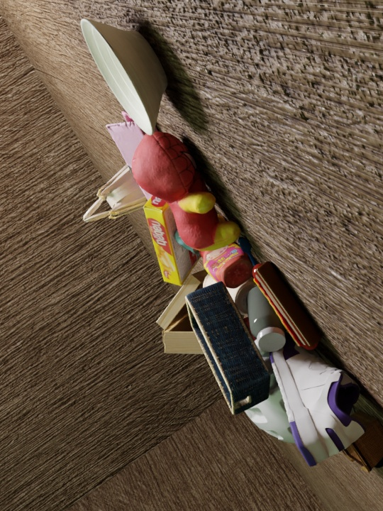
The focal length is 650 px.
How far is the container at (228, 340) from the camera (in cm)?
109.1
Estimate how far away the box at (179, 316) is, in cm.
137.8
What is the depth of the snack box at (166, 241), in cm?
122.2
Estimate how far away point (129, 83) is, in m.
0.872
